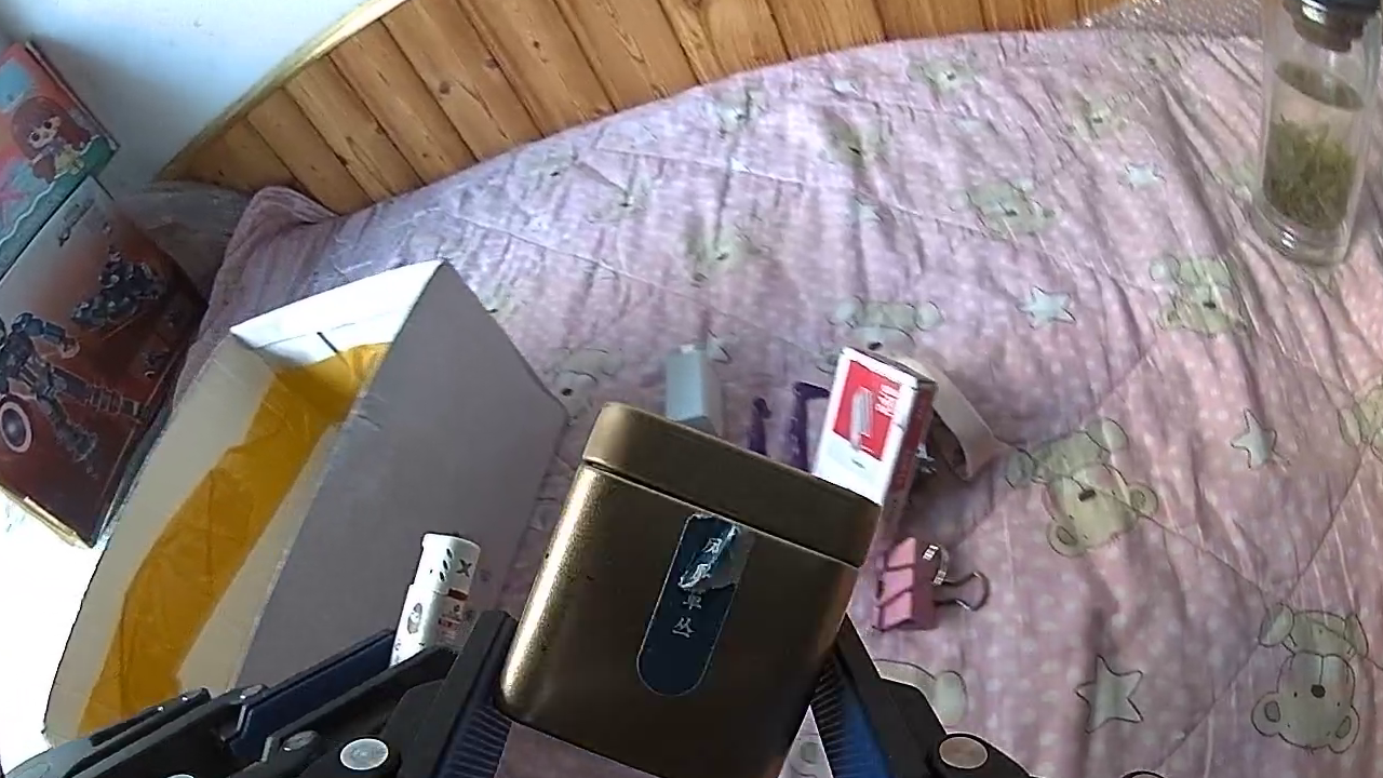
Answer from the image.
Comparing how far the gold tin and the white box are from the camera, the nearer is the gold tin.
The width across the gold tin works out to 4.4 cm.
